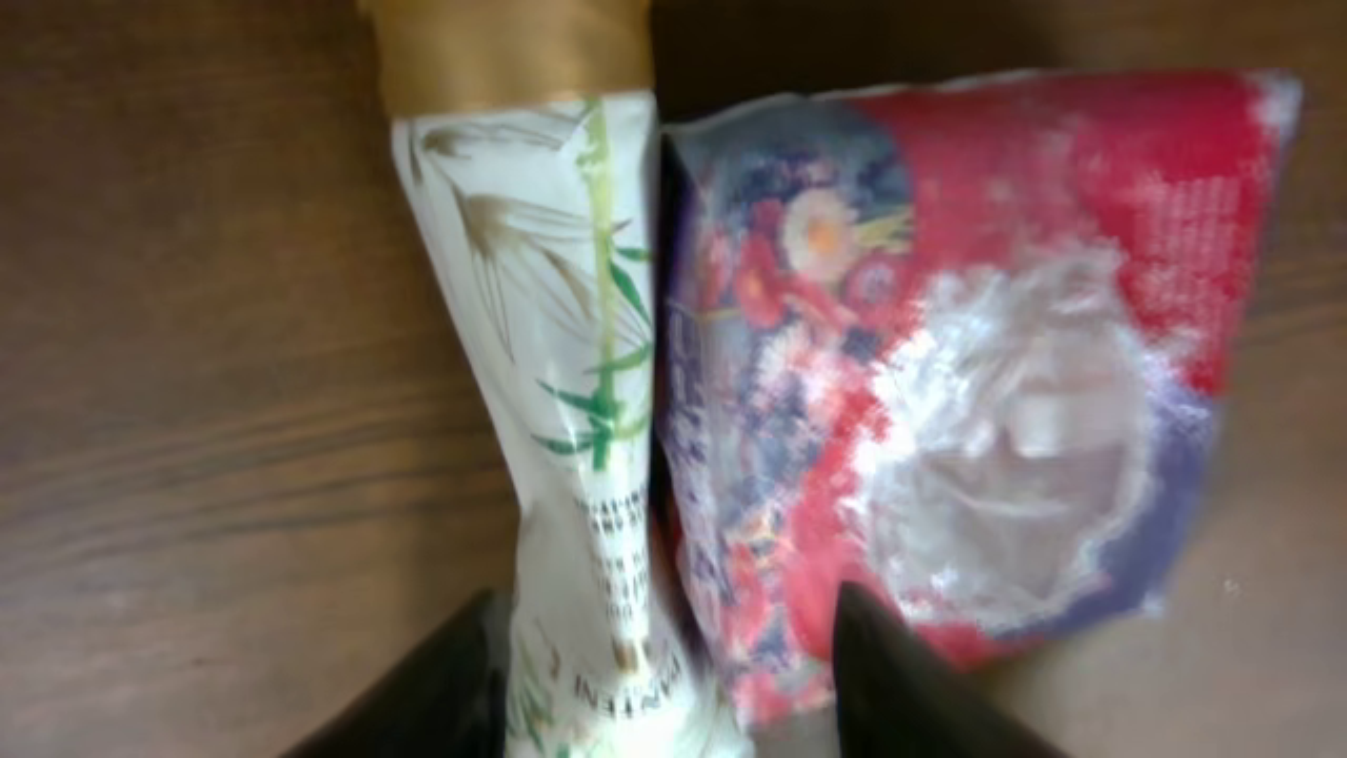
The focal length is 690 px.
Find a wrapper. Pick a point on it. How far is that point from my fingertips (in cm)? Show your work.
Where the fingertips would meet: at (669, 622), depth ≈ 9.5 cm
Wrapper: at (960, 272), depth ≈ 11.7 cm
Forward = object depth - fingertip depth = 11.7 - 9.5 = 2.2 cm
Right of the fingertips ≈ 5.0 cm
Down from the fingertips ≈ -5.2 cm
Distance = √(forward² + right² + down²) = √(2.2² + 5.0² + (-5.2)²) = 7.5 cm
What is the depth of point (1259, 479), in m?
0.24
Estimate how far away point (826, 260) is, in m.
0.11
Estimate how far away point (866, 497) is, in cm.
13.4
